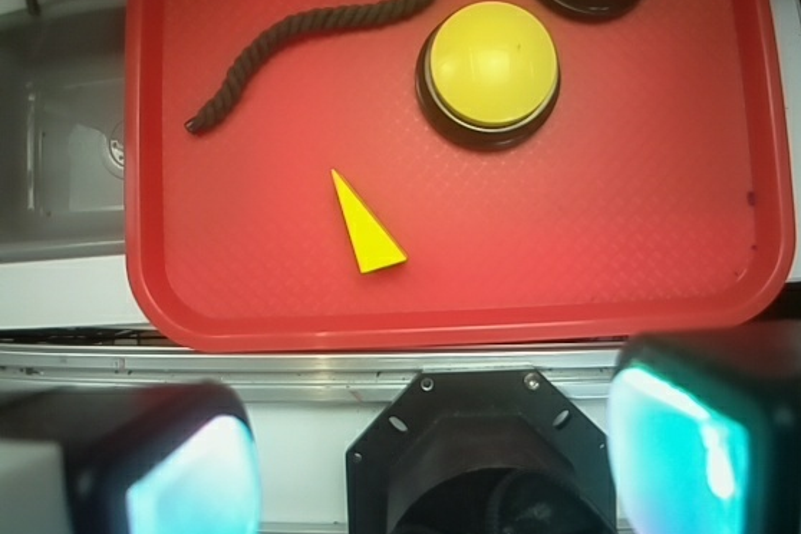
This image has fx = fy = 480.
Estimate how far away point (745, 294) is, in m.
0.302
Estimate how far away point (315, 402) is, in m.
0.295
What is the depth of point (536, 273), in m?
0.306
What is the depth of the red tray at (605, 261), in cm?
31.8
